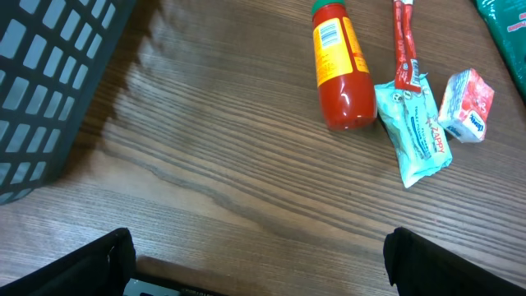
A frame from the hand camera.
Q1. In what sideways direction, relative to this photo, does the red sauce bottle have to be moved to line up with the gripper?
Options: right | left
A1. left

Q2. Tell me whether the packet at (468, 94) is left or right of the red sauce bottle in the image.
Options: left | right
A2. right

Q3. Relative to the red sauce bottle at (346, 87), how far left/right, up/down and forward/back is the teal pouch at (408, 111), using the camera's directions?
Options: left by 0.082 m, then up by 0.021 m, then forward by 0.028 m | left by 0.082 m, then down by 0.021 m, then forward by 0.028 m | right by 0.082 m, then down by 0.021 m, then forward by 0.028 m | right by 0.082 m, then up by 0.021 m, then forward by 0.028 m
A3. right by 0.082 m, then down by 0.021 m, then forward by 0.028 m

